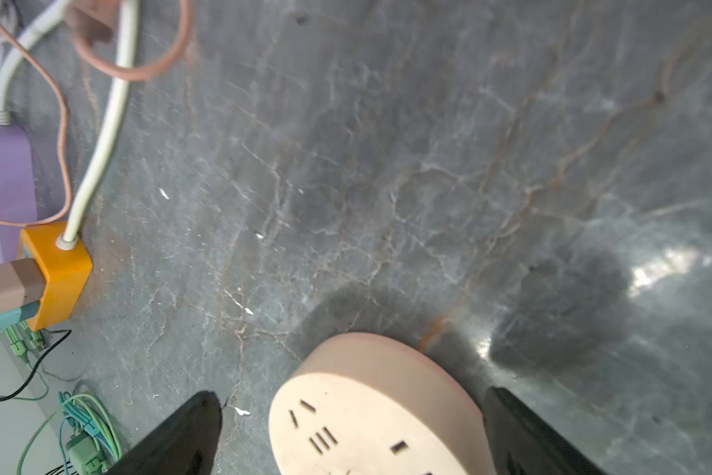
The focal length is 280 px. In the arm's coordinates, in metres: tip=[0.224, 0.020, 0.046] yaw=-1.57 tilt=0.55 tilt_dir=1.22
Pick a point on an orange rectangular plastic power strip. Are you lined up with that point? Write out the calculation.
Orange rectangular plastic power strip: at (65, 266)
Going straight down, the gripper lands at: (362, 381)
Gap right in the picture ≈ -0.298 m
Gap up in the picture ≈ -0.018 m (measured in the arm's xy plane; from this camera angle, the point appears above the landing spot)
Picture right, in the arm's axes = (cos(yaw), sin(yaw)) = (cos(-1.57), sin(-1.57)) = (0.001, -1.000)
Picture up, in the arm's axes = (-sin(yaw), cos(yaw)) = (1.000, 0.001)
Move = gap right × picture right + gap up × picture up = -0.298 × (0.001, -1.000) + (-0.018) × (1.000, 0.001) = (-0.018, 0.298) m
Goal = tip + move = (0.224, 0.020) + (-0.018, 0.298) = (0.206, 0.318) m
Length of the move = √((-0.018)² + 0.298²) = 0.299 m
Lined up (within 0.02 m)? 0.299 ≥ 0.02, so no
